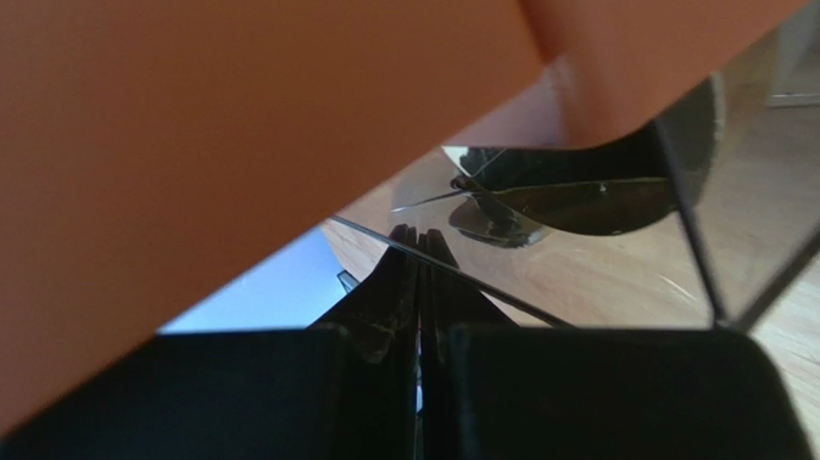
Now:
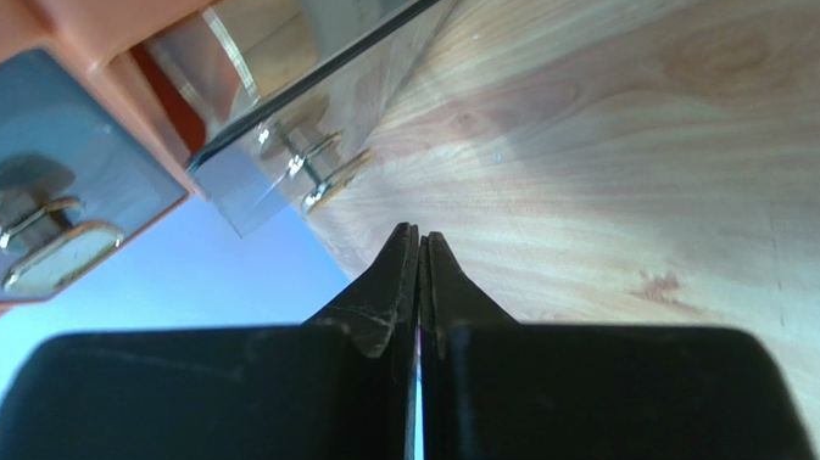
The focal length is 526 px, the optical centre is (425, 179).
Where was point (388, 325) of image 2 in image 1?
on the gripper
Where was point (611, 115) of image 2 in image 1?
out of view
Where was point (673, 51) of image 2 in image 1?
out of view
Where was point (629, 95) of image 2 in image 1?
out of view
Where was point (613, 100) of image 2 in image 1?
out of view
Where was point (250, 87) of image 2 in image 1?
moved
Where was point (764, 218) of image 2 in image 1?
out of view
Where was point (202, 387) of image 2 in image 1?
on the gripper
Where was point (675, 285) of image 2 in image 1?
out of view
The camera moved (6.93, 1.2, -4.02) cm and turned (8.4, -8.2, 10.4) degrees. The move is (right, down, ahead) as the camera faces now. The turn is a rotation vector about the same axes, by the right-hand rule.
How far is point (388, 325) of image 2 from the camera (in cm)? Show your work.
In image 1: it moves with the camera, so can't triangulate
Depth: about 7.9 cm
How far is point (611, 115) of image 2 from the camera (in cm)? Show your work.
In image 1: out of view, so can't triangulate
Depth: about 11.1 cm
